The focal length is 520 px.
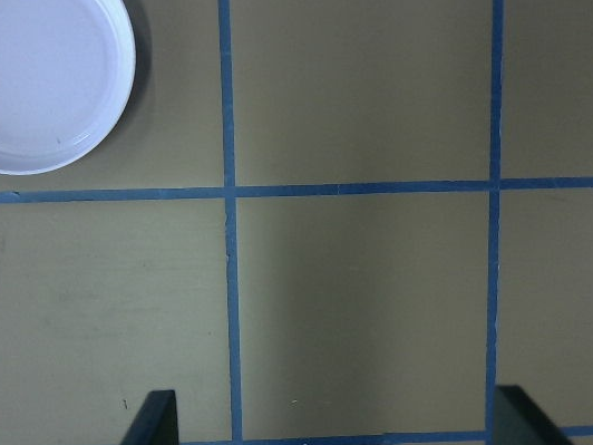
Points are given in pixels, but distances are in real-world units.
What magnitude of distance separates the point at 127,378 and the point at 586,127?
1.580 ft

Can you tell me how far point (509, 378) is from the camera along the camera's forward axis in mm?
494

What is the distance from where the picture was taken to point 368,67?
45.6 centimetres

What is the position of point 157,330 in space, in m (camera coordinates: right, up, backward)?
(-0.128, -0.100, -0.478)

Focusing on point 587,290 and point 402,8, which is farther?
point 587,290

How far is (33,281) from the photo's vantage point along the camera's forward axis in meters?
0.469

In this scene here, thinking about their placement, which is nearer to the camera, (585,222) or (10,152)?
(10,152)

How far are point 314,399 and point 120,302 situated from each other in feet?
0.663

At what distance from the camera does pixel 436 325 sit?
48.6cm

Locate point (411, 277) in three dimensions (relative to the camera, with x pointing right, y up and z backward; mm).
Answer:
(107, -51, -479)

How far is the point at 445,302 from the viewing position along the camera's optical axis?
0.483 metres

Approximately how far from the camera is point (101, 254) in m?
0.468

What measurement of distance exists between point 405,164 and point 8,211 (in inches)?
14.18

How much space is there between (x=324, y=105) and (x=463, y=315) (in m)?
0.233

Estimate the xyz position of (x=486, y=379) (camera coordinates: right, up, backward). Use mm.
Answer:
(180, -149, -493)

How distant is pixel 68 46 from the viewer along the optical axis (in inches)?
17.44

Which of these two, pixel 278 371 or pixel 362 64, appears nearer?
pixel 362 64

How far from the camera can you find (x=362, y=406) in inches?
19.39

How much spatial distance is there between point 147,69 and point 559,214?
1.297ft

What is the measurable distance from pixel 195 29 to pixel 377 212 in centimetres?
22.9

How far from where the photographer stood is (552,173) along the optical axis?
18.58 inches
